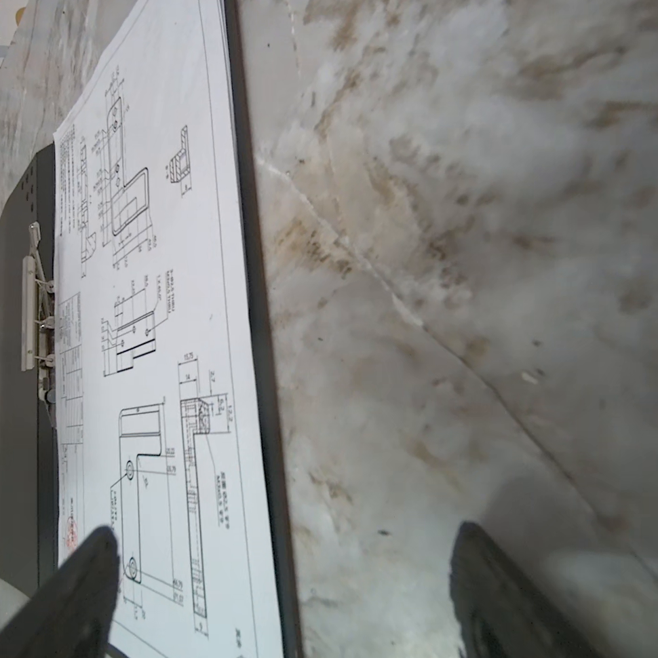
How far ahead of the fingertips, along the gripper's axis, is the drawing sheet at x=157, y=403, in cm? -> 10.0
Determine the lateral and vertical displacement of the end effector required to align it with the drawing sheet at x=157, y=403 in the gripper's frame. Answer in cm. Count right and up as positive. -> [-5.5, -4.7]
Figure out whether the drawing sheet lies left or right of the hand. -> left
